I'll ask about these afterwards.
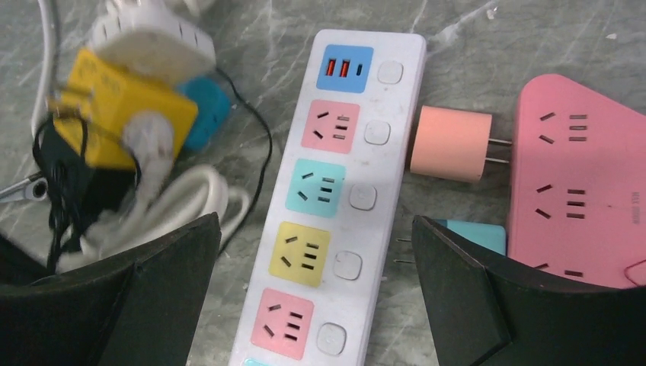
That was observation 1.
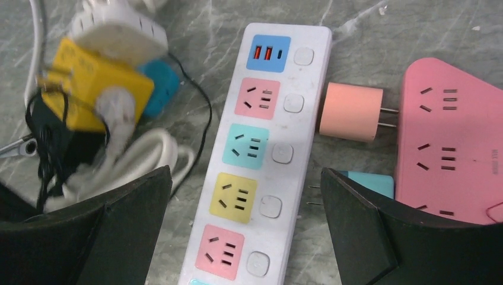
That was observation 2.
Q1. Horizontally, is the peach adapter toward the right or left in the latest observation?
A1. Right

